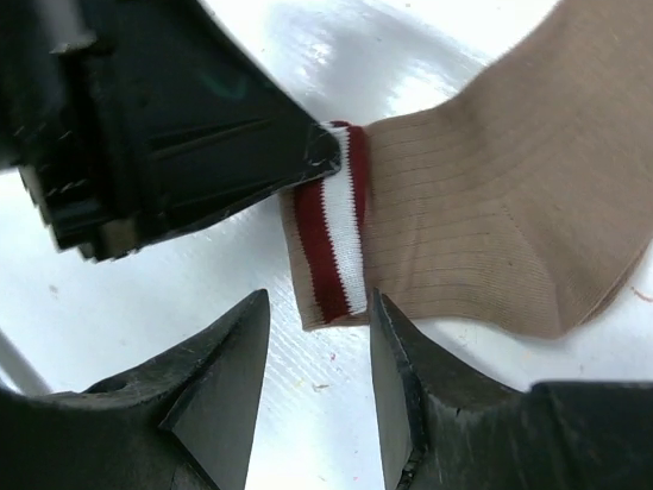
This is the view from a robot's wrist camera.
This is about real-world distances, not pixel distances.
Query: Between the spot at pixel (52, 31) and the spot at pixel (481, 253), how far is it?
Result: Roughly 14.8 cm.
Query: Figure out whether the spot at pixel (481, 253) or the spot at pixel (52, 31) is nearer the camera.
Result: That would be the spot at pixel (52, 31).
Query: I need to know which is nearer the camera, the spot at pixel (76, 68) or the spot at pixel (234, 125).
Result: the spot at pixel (76, 68)
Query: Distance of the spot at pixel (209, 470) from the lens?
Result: Looks like 8.4 cm.
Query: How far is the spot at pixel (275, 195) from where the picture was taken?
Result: Somewhere near 20.7 cm.
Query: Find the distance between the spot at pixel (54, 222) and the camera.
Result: I'd estimate 10.0 cm.
